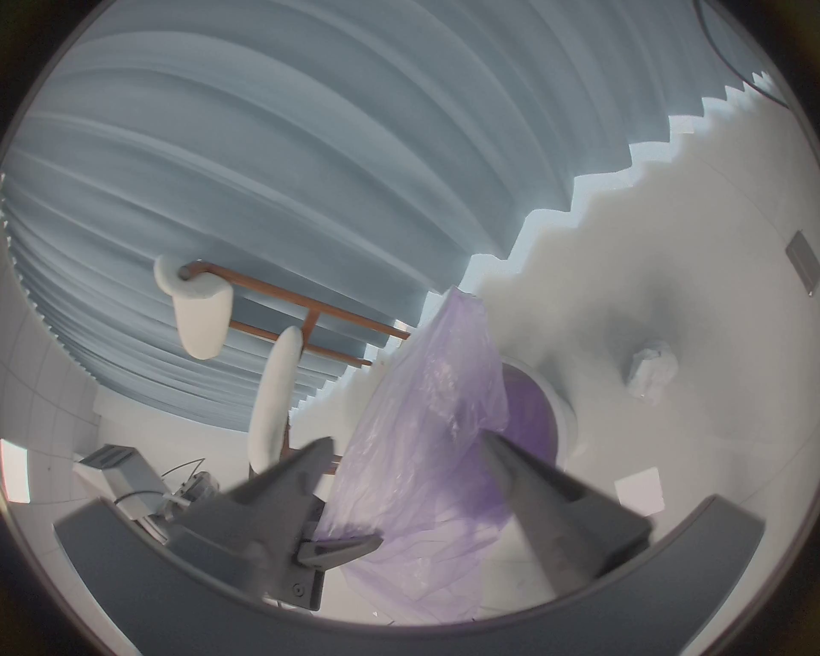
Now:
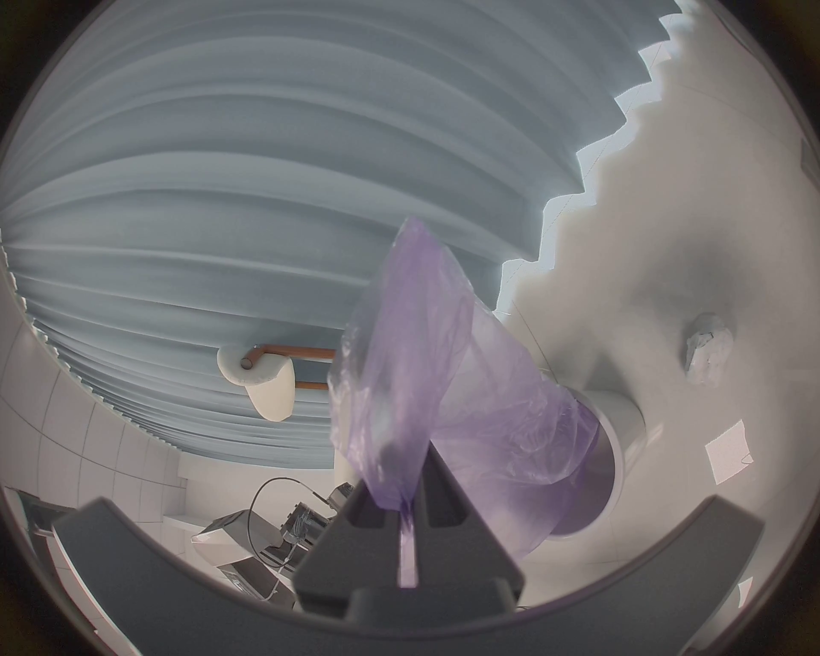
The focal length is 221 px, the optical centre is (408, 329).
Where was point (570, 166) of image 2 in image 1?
[566, 186]
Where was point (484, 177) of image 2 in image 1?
[484, 165]
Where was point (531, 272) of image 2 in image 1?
[497, 270]
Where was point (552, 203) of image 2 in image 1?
[537, 213]
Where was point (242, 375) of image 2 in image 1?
[176, 284]
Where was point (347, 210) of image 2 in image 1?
[344, 147]
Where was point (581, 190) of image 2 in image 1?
[567, 210]
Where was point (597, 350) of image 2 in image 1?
[543, 353]
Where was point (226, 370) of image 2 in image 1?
[162, 276]
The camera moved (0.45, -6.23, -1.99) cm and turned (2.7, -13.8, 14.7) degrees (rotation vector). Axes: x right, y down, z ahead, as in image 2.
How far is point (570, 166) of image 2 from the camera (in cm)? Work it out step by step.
Same point in image 1: (566, 186)
Lens distortion: too large to triangulate
Depth by eye ≈ 34.1 cm
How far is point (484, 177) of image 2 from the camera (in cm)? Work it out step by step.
Same point in image 1: (484, 165)
Lens distortion: too large to triangulate
Depth by eye ≈ 40.1 cm
